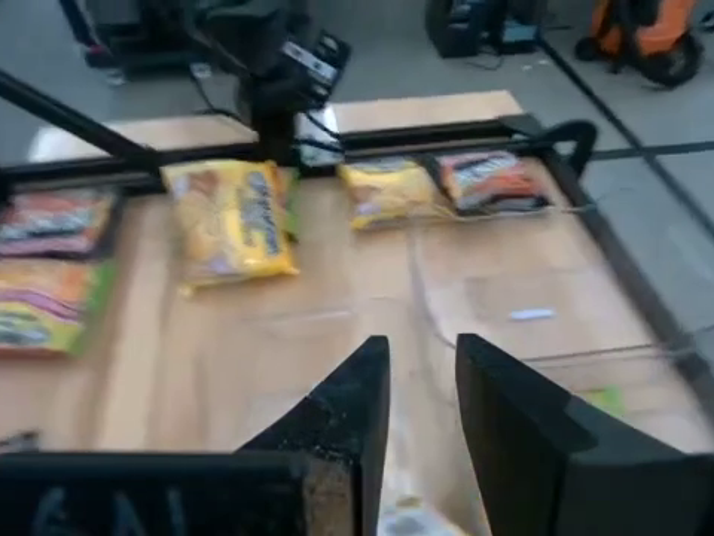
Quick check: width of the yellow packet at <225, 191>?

The real width of the yellow packet at <225, 191> is roughly 0.109 m.

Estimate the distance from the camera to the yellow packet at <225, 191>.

The range from the camera to the yellow packet at <225, 191> is 0.522 m.

